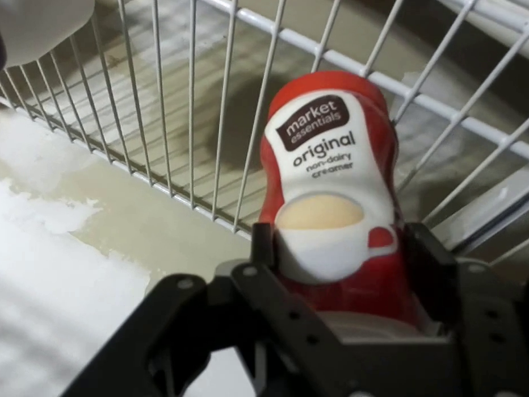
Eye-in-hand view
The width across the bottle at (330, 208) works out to 0.054 m.
